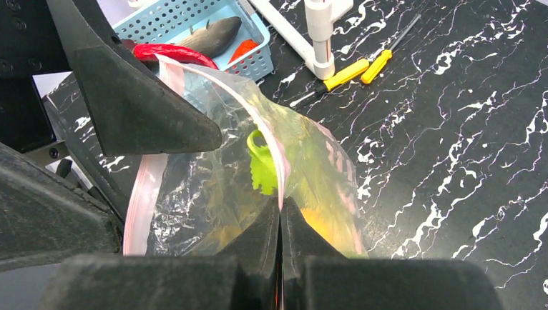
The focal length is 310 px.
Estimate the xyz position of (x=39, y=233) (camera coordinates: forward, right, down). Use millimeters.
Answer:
(83, -62, 21)

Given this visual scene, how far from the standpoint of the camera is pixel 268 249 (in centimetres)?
8.4

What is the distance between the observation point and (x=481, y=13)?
50.5 centimetres

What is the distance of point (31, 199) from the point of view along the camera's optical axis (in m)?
0.08

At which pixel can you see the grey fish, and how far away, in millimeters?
[213, 35], 560 millimeters

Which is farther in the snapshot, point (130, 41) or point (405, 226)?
point (130, 41)

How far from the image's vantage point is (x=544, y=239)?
15.20 inches

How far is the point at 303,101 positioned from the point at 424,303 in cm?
50.8

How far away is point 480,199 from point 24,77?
1.627ft

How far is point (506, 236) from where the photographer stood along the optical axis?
15.63 inches

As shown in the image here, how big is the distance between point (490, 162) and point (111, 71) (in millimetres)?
479

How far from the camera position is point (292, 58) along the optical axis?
0.56 m

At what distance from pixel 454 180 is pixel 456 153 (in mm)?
40

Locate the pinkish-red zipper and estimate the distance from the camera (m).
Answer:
(275, 149), 0.141 m

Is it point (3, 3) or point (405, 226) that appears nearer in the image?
point (3, 3)

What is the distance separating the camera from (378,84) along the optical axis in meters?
0.51

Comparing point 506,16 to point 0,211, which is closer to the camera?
point 0,211

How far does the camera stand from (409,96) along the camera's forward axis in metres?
0.49

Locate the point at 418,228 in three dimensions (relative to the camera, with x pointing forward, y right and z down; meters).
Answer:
(0.424, 0.204, 0.103)
